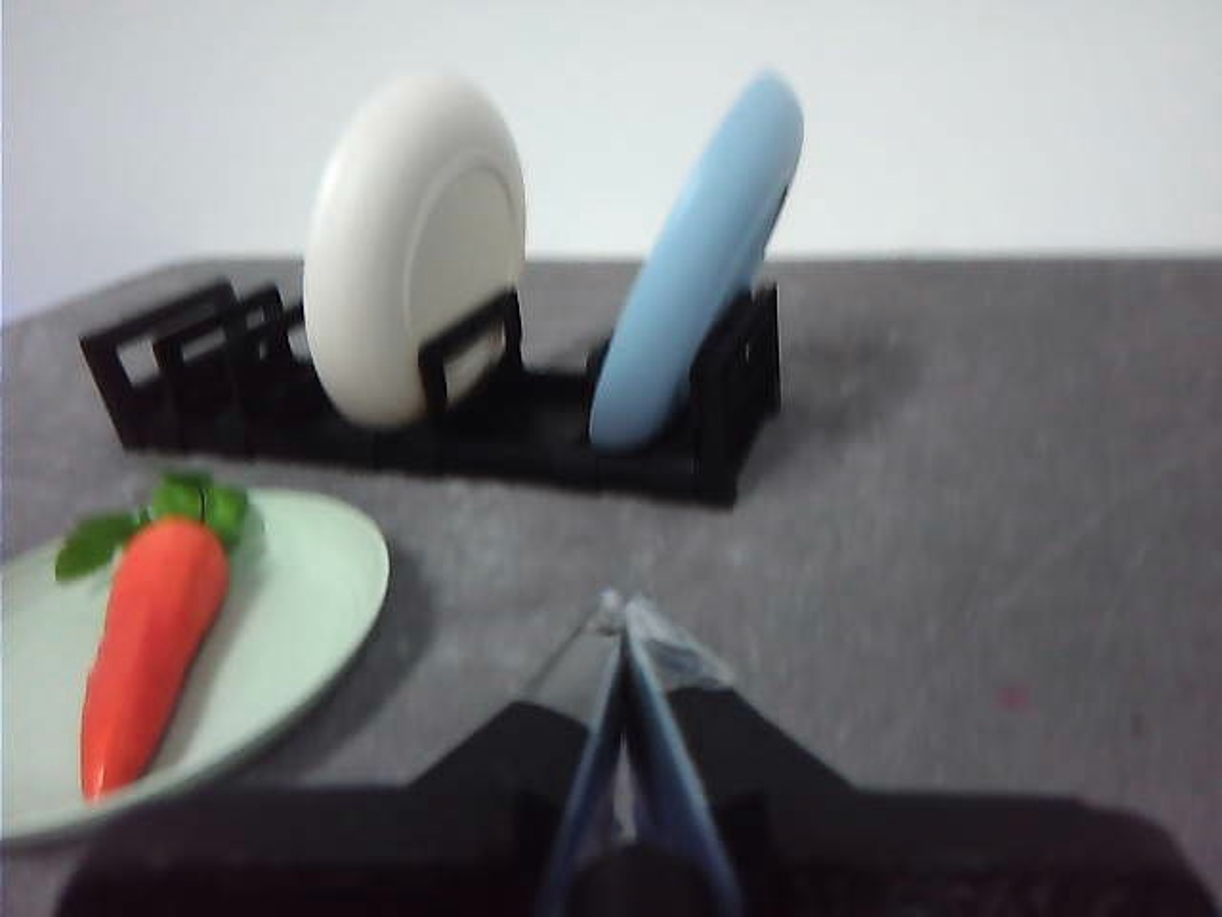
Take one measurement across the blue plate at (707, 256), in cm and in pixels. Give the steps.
Actual size ≈ 17.7 cm
Edges: (605, 449), (793, 93)
Apparent size = √((793 - 605)² + (449 - 93)²) = 403 px
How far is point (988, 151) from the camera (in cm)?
68.1
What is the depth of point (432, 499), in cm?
45.2
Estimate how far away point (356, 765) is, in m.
0.299
